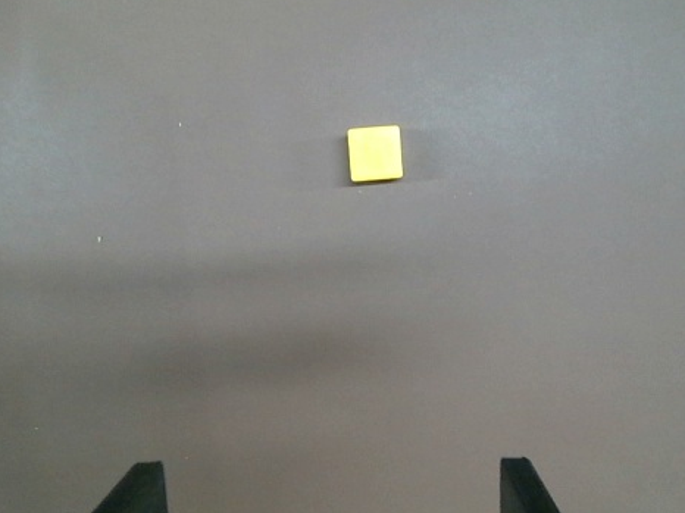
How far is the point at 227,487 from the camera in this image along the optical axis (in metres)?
0.662

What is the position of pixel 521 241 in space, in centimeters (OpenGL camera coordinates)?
(18.8, 1.5, -58.8)

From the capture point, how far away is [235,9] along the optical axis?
587mm

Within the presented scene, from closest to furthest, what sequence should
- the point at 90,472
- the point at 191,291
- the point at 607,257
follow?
the point at 607,257 → the point at 191,291 → the point at 90,472

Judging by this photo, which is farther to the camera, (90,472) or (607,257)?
(90,472)

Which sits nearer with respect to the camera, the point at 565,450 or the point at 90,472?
the point at 565,450

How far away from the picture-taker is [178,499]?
0.669m

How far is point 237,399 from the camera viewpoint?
25.41 inches

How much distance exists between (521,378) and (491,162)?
23.5 cm

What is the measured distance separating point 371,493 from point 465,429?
131mm

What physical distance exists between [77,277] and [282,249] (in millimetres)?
235

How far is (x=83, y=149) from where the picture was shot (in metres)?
0.624

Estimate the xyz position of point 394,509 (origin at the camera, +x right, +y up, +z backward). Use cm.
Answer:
(6.0, -29.0, -64.4)

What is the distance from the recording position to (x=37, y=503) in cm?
69.0

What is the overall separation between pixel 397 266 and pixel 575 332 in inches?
8.01

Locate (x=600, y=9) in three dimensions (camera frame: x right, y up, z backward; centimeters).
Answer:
(25.6, 24.5, -55.0)

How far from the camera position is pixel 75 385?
2.176 ft

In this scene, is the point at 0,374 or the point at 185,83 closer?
the point at 185,83

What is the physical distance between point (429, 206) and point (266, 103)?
20.1cm

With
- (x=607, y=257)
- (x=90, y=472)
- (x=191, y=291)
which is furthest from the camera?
(x=90, y=472)

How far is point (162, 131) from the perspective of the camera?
0.612 metres

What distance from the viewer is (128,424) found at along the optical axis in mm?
663

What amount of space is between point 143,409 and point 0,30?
436 millimetres
